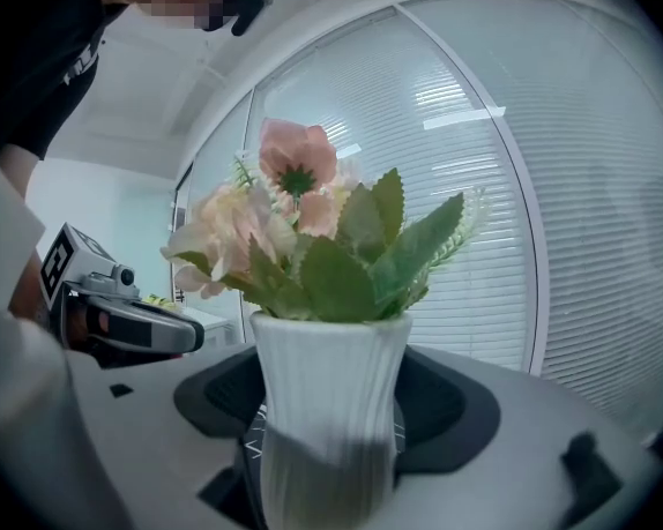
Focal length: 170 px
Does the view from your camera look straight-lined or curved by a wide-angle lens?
Curved, with strong fisheye distortion
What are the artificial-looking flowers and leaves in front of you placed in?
A white ribbed vase
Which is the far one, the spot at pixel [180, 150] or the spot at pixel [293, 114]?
The spot at pixel [180, 150] is more distant.
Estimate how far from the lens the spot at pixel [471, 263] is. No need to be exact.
Estimated at 365 millimeters.
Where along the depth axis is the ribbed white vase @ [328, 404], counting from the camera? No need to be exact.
Estimated at 54 millimeters.
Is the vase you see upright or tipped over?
Upright
